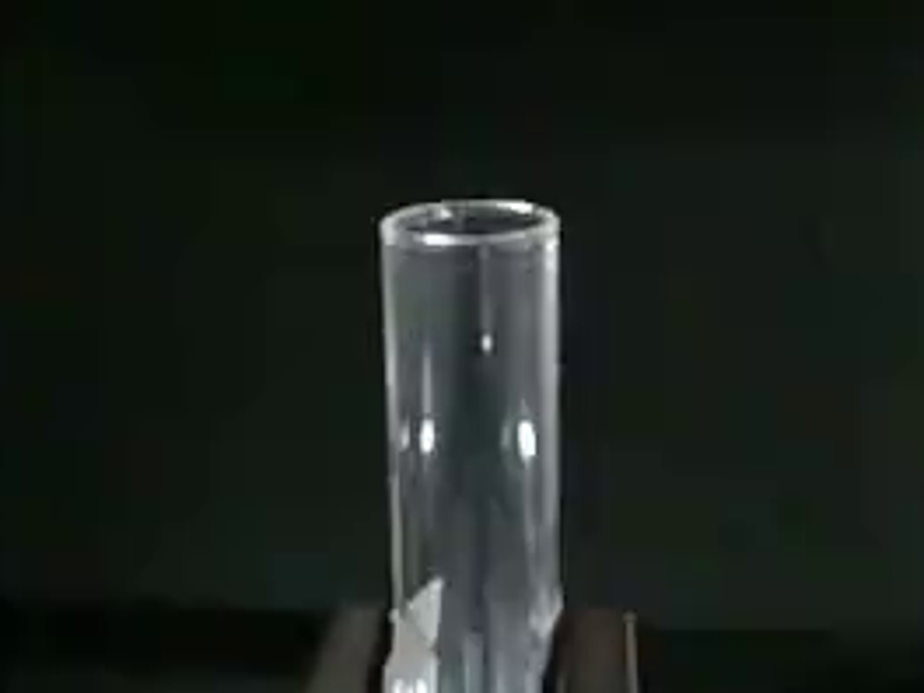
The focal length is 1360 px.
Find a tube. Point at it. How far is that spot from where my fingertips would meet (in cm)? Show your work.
Where the fingertips would meet: pixel (487, 677), depth: about 15.6 cm
Tube: pixel (470, 267), depth: about 14.0 cm
Ahead = object depth - fingertip depth = 14.0 - 15.6 = -1.6 cm
Right of the fingertips: about -0.1 cm
Down from the fingertips: about -4.7 cm
Distance = sqrt(ahead^2 + right^2 + down^2) = sqrt((-1.6)^2 + (-0.1)^2 + (-4.7)^2) = 5.0 cm
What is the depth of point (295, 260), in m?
1.45
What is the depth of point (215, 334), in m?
1.46
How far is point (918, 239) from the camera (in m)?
1.37
